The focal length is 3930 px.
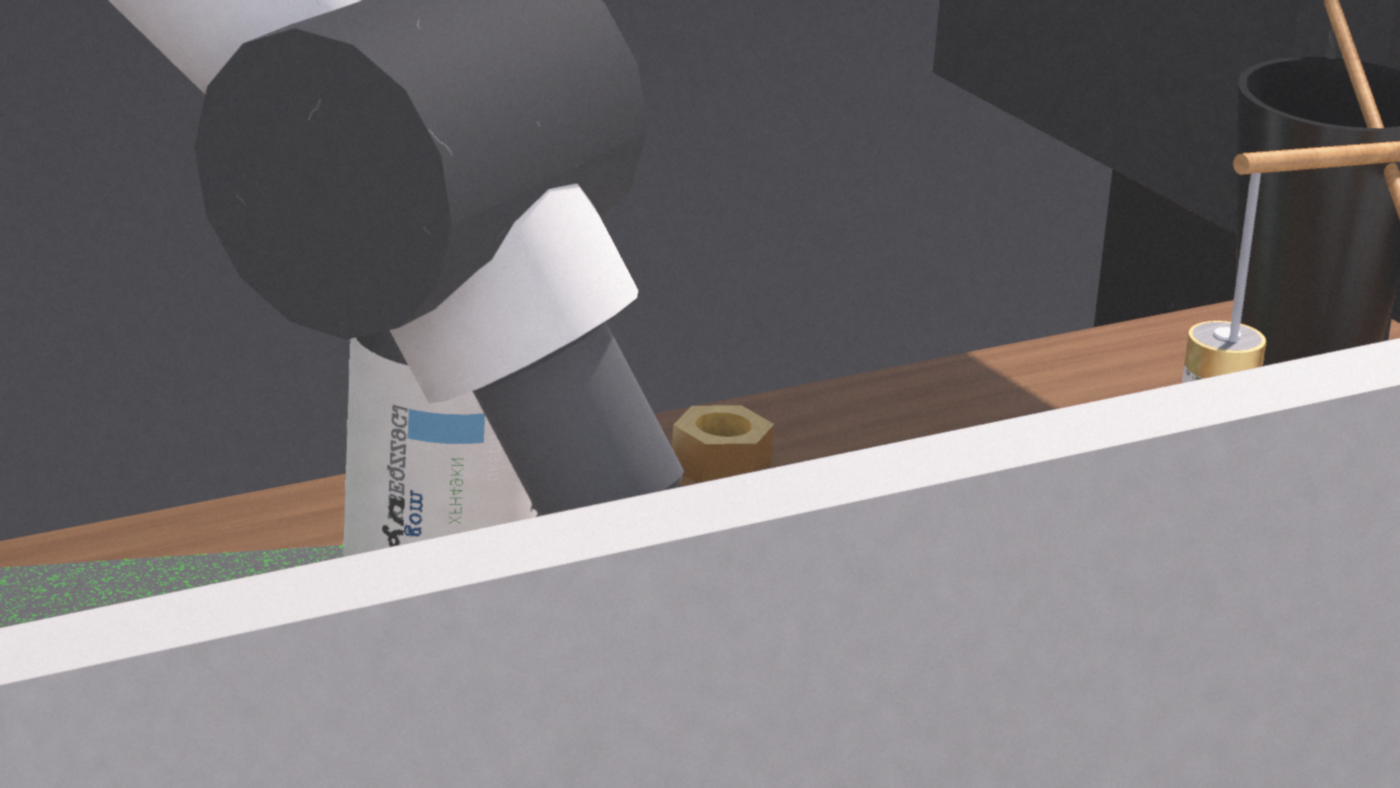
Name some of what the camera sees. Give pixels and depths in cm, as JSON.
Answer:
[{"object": "cup", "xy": [1317, 214], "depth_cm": 143.2}]

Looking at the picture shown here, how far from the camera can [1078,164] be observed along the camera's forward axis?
3.901 meters

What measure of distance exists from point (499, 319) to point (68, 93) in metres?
2.826

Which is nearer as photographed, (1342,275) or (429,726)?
(429,726)

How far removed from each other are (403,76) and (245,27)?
0.228ft

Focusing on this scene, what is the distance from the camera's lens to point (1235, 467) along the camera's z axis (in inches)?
33.91

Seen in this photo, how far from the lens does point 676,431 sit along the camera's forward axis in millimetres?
1701

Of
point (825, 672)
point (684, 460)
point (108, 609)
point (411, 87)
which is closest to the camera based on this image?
point (108, 609)

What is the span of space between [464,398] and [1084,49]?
47.4 centimetres

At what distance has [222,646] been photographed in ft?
2.415

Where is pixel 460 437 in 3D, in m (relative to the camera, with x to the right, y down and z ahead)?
(-0.087, 0.016, 1.430)

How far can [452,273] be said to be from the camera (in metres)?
1.118

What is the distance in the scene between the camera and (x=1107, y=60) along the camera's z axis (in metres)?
1.775

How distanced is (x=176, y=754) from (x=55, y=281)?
277.3 centimetres

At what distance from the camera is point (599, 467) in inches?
45.54

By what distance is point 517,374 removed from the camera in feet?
3.784

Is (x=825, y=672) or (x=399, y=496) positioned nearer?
(x=825, y=672)

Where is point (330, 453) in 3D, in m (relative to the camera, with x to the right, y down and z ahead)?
(-0.300, 0.048, 3.190)
